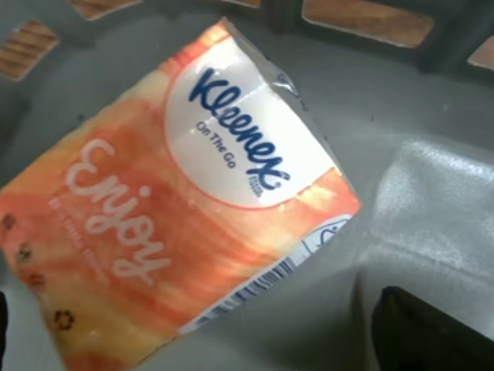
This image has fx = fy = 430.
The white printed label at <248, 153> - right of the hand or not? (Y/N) Y
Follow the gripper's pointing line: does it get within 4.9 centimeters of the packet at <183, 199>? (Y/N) Y
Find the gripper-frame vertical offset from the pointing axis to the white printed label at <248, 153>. 3.2 centimeters up
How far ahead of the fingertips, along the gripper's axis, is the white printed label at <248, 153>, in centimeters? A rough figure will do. 1 centimeter
